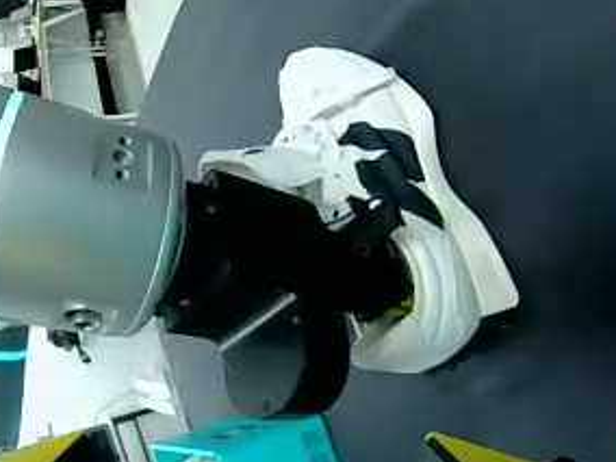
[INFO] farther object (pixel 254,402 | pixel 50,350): Pixel 50,350
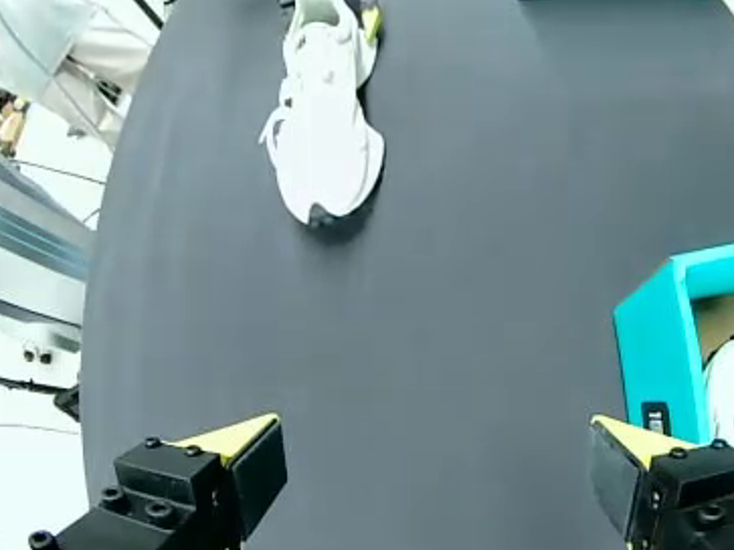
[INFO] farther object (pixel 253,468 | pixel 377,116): Pixel 377,116
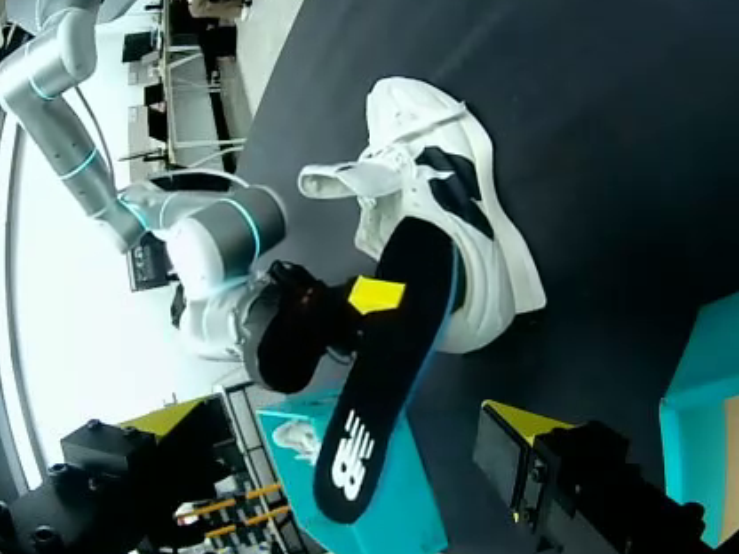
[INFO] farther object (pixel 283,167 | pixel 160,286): Pixel 160,286
